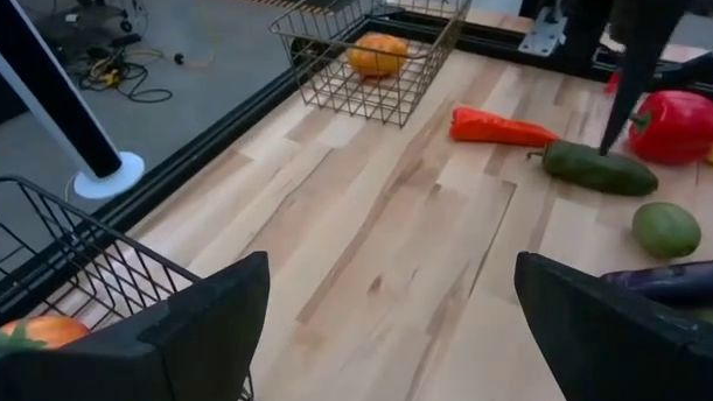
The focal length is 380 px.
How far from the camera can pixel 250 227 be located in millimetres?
419

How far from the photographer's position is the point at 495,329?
0.330 metres

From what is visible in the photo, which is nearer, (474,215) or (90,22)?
(474,215)

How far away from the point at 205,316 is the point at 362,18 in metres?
0.763

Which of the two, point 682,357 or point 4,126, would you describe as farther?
point 4,126

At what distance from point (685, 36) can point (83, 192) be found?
2.023 metres

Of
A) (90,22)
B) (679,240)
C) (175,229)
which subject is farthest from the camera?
(90,22)

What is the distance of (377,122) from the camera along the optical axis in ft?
1.751

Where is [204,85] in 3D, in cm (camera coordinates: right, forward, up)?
(-89.0, 221.8, 67.4)

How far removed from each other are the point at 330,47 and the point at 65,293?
1.616ft

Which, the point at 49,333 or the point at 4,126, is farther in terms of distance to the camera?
the point at 4,126

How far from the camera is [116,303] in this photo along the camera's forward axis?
1.194 ft

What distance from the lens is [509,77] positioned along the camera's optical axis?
60.0cm

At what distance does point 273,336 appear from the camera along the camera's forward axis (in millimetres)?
336

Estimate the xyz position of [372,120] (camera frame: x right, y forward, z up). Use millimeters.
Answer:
(23, 538, 114)

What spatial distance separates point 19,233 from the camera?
1521 millimetres

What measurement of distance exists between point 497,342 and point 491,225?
12.9 cm

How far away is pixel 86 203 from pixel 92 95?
100.0cm

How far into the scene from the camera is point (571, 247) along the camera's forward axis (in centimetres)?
38.2

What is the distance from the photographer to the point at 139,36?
8.792ft

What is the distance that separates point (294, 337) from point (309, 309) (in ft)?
0.094

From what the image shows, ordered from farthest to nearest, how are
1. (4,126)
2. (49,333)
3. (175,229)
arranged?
(4,126)
(175,229)
(49,333)

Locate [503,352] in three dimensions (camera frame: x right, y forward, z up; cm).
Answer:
(12.4, 31.6, -12.9)
